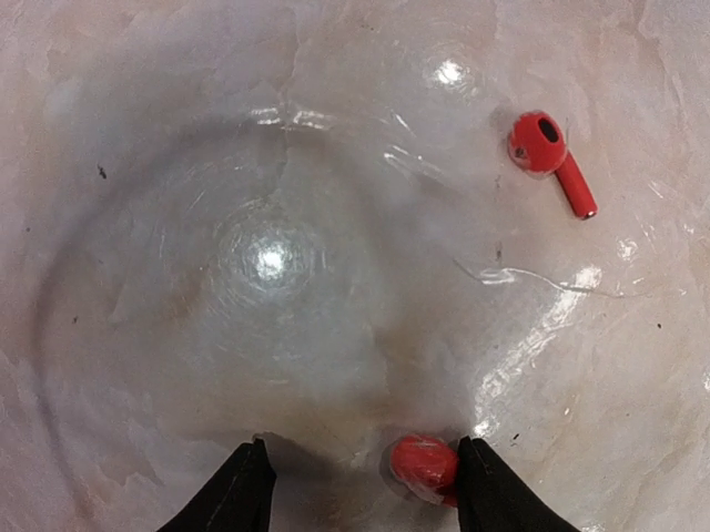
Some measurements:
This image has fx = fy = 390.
how far left or right do the fingers have to go to be in line with the red earbud at pixel (536, 141)
[a] 41 millimeters to the right
[b] 41 millimeters to the left
Answer: a
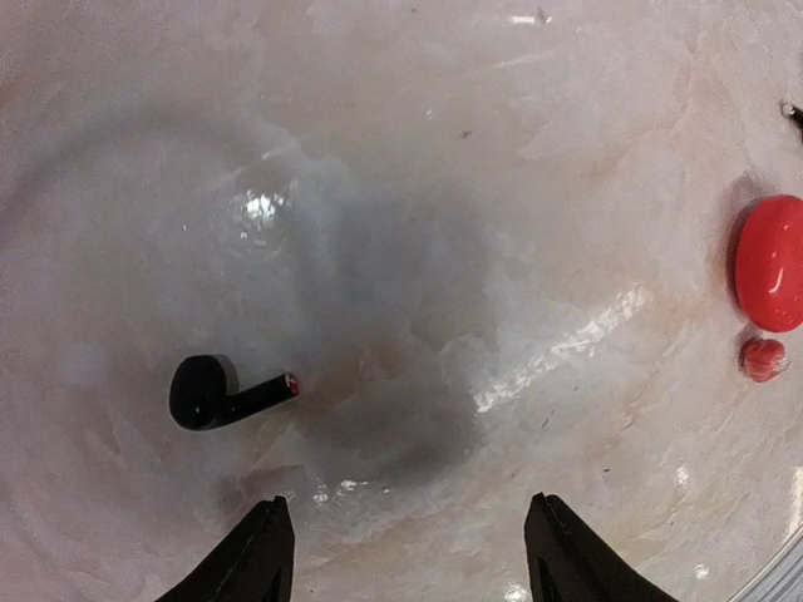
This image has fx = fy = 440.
how far left or right do the fingers have to go to be in line with the black earbud at pixel (202, 406)
[a] 49 millimeters to the right
[b] 49 millimeters to the left
Answer: b
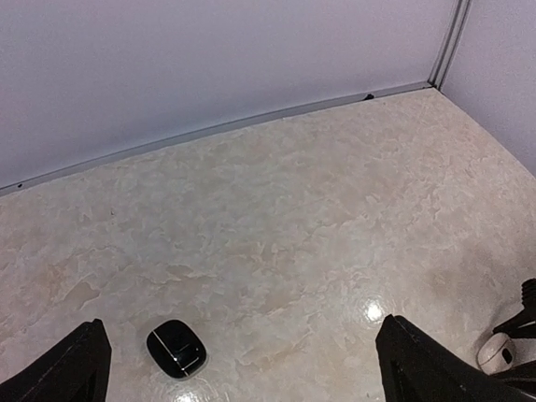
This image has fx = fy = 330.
how far left or right do the fingers have to go to be in line with the white earbud at pixel (497, 354)
[a] 286 millimeters to the right
[b] 286 millimeters to the left
Answer: a
